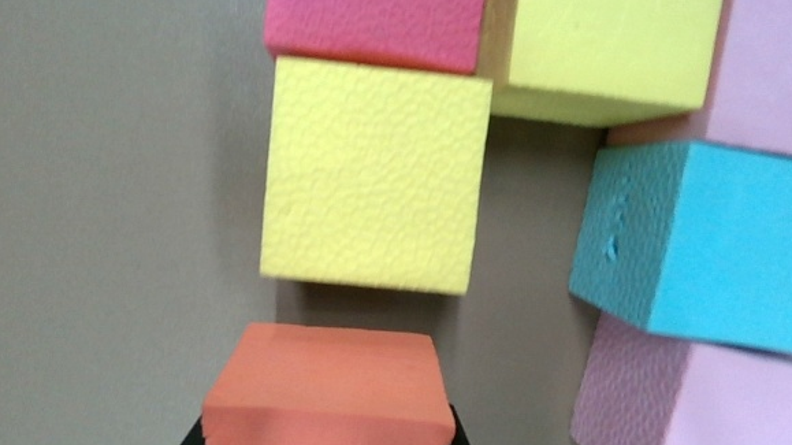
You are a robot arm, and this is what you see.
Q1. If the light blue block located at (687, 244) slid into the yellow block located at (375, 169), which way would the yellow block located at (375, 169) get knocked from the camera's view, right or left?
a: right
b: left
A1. b

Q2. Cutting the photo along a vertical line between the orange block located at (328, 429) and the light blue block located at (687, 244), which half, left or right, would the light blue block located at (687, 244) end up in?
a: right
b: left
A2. a

